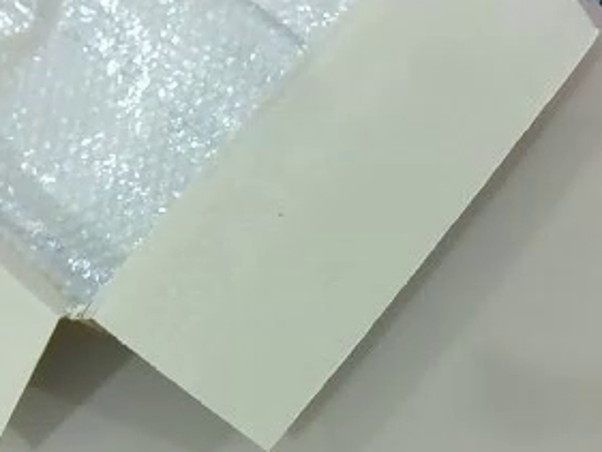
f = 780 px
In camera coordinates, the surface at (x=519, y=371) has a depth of 18.2 in.
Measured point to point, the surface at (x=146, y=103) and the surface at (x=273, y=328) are 6.9 in apart.
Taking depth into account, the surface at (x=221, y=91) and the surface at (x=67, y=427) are 9.1 in apart.
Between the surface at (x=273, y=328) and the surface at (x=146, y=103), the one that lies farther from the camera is the surface at (x=146, y=103).
